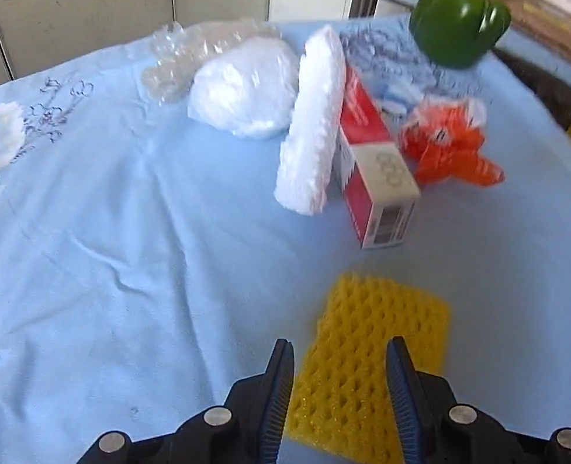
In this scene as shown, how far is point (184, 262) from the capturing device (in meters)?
0.17

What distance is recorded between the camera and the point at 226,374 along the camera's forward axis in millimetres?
138

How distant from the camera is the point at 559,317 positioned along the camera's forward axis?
15.3cm

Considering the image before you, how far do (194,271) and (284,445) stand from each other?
0.09m

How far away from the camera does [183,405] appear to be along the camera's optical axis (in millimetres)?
130

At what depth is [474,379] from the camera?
0.448 ft

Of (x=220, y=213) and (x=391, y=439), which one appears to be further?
(x=220, y=213)

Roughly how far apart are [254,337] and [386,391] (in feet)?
0.19

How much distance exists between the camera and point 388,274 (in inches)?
6.60

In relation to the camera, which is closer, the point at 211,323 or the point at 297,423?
the point at 297,423

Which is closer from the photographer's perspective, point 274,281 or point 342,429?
point 342,429

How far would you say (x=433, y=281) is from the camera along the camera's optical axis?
166 millimetres

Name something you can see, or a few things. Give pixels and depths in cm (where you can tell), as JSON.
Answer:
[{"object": "white bag", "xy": [245, 90], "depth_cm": 17.4}, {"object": "blue tablecloth", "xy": [110, 271], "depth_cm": 16.2}, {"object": "white foam strip", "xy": [312, 125], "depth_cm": 16.6}, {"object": "orange wrapper", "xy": [450, 142], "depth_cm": 17.9}, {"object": "yellow foam net", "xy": [377, 364]}]

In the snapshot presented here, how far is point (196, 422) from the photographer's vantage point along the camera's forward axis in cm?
7.5

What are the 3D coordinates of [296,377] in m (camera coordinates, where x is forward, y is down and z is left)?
(0.132, 0.056, -0.003)

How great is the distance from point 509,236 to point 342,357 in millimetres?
131

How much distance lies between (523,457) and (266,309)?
0.388ft

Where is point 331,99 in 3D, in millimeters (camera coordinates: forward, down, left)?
(166, -64, -21)
